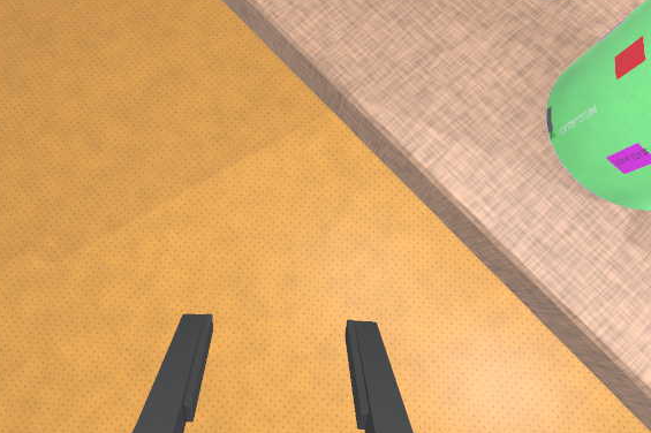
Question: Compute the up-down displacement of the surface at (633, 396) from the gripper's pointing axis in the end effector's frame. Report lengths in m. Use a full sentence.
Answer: In the eye-in-hand camera, the up/down gap between the gripper's aim and the surface at (633, 396) is 0.057 m down.

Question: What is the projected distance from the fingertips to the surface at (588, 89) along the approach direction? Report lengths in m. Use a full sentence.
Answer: Along the gripper's pointing direction, the surface at (588, 89) lies ahead of the fingertips by 0.063 m.

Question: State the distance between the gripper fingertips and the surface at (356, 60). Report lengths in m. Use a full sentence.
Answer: The distance from the fingertips to the surface at (356, 60) is 0.128 m.

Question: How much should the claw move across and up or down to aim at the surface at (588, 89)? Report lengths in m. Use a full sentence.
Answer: The lateral and vertical move bringing the gripper in line with the surface at (588, 89) is 0.113 m to the right and 0.058 m up.

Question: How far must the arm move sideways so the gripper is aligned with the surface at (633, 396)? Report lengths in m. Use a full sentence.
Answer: With respect to the gripper tips, the lateral displacement of the surface at (633, 396) is 0.144 m to the right.

